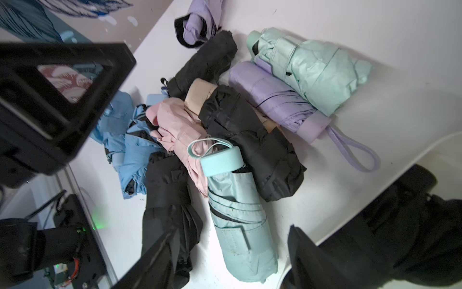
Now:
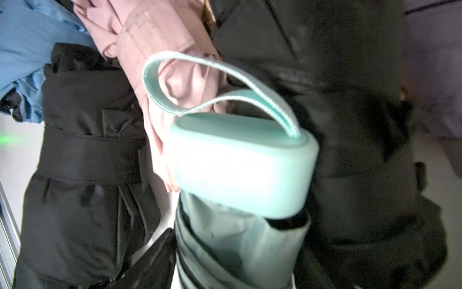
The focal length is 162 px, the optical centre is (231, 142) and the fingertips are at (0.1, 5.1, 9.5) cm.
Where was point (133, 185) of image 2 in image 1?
[187, 205]
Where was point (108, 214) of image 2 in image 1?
[179, 219]
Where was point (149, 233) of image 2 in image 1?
[199, 231]
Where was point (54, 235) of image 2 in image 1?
[159, 231]
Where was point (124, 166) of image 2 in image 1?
[182, 195]
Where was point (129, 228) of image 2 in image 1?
[188, 227]
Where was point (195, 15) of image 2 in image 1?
[199, 125]
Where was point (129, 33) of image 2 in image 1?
[178, 140]
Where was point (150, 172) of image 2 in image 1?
[194, 195]
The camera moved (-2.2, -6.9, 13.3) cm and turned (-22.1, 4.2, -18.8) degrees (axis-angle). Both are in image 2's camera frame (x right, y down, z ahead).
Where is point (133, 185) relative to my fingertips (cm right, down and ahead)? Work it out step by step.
In image 1: (187, 205)
Lens distortion: small, but non-square pixels can throw off triangulation
Depth by eye ~ 12.4 cm
Right of the camera ~ -7.5 cm
Down from the camera ~ 3.1 cm
From the fingertips = (right, down, depth) - fingertips = (-7.5, 3.1, 12.4) - (0.1, 5.1, 9.5) = (-7.6, -2.0, 2.9) cm
Would closing now pinch that exact spot? no
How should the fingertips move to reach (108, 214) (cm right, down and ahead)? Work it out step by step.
In image 1: (179, 219)
Lens distortion: small, but non-square pixels can throw off triangulation
Depth by eye ~ 11.3 cm
Right of the camera ~ -8.6 cm
Down from the camera ~ 4.7 cm
From the fingertips = (right, down, depth) - fingertips = (-8.6, 4.7, 11.3) - (0.1, 5.1, 9.5) = (-8.7, -0.4, 1.8) cm
Would closing now pinch that exact spot? no
